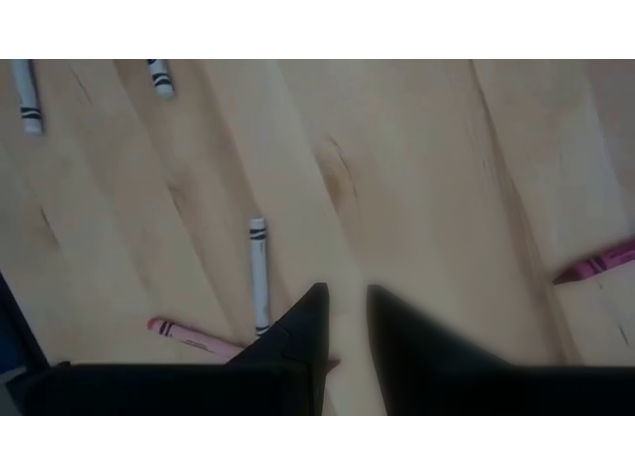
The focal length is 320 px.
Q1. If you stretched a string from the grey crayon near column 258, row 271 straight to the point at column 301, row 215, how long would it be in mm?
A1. Approx. 42 mm.

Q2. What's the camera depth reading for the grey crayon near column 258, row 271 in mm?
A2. Approx. 195 mm.

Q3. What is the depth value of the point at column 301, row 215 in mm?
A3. Approx. 189 mm.

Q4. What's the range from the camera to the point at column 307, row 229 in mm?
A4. Approx. 190 mm.

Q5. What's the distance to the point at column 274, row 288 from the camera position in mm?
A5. Approx. 200 mm.

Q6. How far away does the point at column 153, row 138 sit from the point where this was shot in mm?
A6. Approx. 195 mm.

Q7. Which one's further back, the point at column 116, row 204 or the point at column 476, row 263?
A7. The point at column 116, row 204.

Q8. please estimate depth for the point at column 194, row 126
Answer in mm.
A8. Approx. 190 mm.

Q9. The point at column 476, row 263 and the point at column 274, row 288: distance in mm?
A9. Approx. 118 mm.

